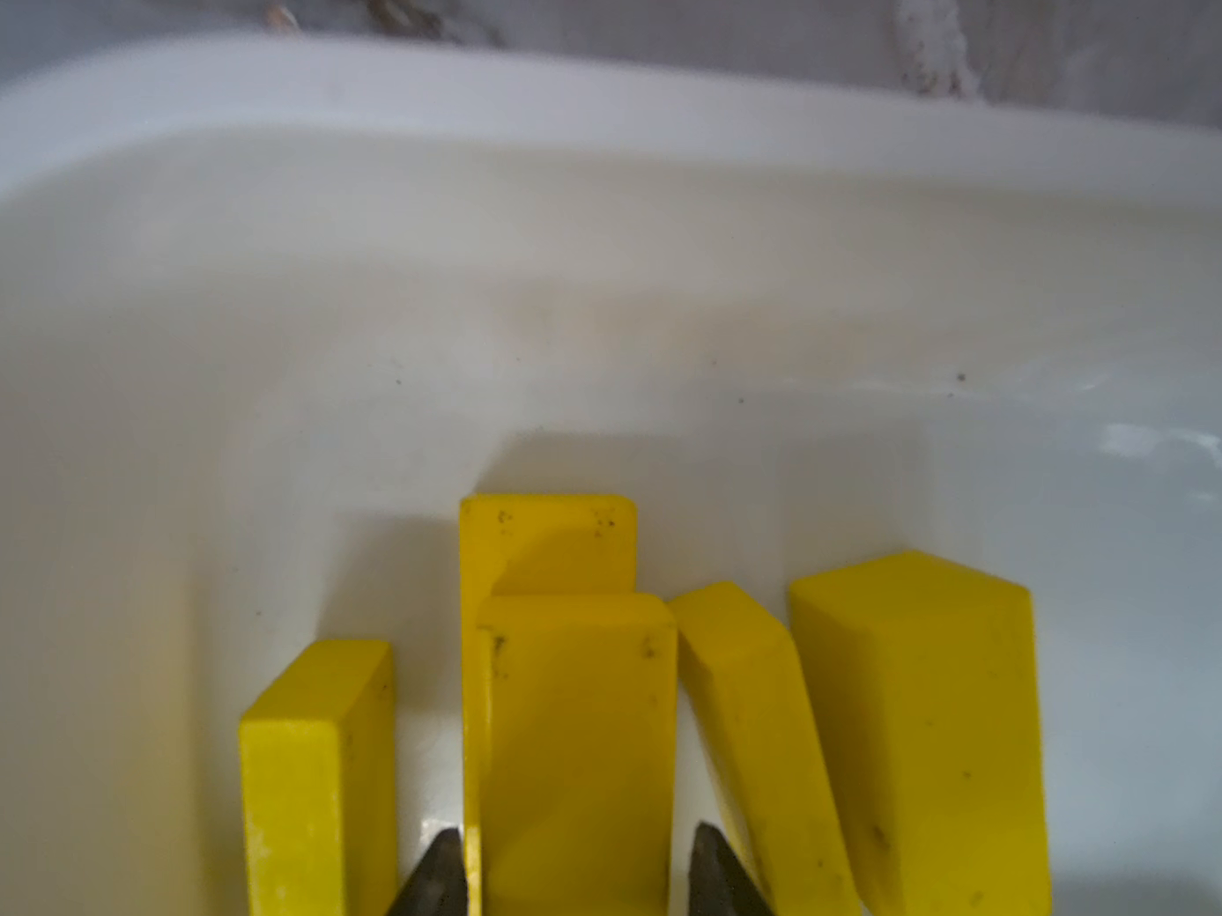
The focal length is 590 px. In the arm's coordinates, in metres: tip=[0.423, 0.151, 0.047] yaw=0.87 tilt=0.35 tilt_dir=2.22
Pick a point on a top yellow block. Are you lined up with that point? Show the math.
Top yellow block: pixel (574, 729)
Going straight down, the gripper lands at: (583, 860)
Gap right in the image ≈ -0.002 m
Gap up in the image ≈ 0.023 m
Image right, in the arm's axes = (cos(yaw), sin(yaw)) = (cos(0.87), sin(0.87)) = (0.645, 0.764)
Image up, in the arm's axes = (-sin(yaw), cos(yaw)) = (-0.764, 0.645)
Move = gap right × image right + gap up × image up = -0.002 × (0.645, 0.764) + 0.023 × (-0.764, 0.645) = (-0.019, 0.013) m
New position = tip + move = (0.423, 0.151) + (-0.019, 0.013) = (0.404, 0.164) m
Distance to move = √((-0.019)² + 0.013²) = 0.023 m
Lined up (within 0.02 m)? 0.023 ≥ 0.02, so no
